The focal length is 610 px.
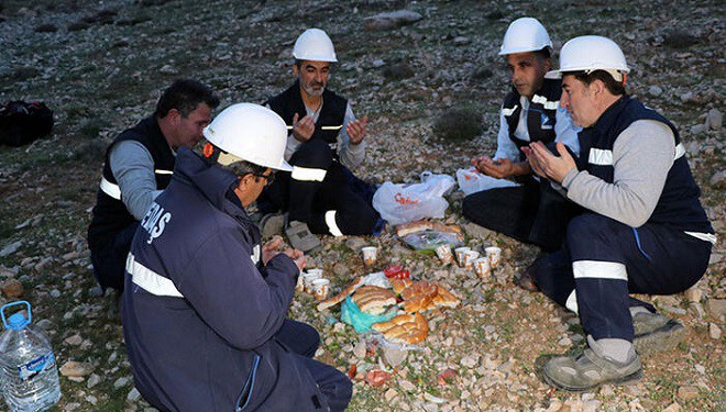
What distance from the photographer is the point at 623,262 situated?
12.7 feet

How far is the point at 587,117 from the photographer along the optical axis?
415cm

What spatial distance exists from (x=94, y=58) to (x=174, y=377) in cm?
1693

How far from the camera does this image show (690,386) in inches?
151

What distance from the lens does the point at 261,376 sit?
9.70ft

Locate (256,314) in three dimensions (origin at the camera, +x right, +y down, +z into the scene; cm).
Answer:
(-48, 49, 275)

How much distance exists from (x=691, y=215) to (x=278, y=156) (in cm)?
276

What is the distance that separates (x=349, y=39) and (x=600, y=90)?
1237cm

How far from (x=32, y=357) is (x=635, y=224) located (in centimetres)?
405

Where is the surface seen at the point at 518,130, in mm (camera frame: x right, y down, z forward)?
(1433, -699, 5656)

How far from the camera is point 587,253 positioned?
12.7 ft

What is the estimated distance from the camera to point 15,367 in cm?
399

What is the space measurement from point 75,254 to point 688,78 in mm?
8928

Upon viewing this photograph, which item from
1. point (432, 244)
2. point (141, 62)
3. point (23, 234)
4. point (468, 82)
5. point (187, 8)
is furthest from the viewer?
point (187, 8)

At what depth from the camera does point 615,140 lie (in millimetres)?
3910

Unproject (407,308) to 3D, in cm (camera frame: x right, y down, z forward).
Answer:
(34, 78, 469)

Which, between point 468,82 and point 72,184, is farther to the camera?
point 468,82

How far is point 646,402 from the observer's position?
3.75m

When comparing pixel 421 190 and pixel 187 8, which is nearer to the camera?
pixel 421 190

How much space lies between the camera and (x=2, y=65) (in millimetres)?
17469

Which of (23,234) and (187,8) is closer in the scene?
(23,234)

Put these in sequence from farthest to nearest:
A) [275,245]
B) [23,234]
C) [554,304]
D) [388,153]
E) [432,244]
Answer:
[388,153] → [23,234] → [432,244] → [554,304] → [275,245]

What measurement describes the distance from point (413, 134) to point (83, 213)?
4.50 meters
